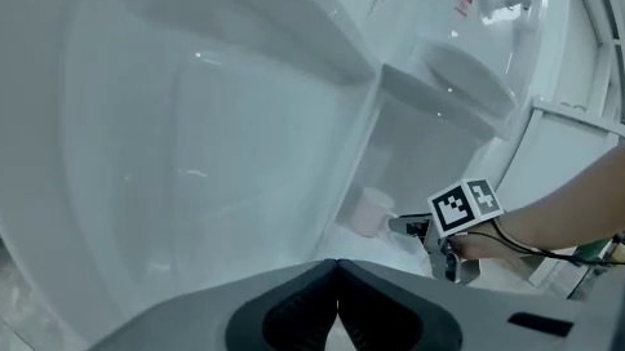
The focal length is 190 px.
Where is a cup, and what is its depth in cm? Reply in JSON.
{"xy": [373, 208], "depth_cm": 42.3}
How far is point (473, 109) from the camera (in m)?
0.253
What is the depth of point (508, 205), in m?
0.821
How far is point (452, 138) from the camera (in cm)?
33.2
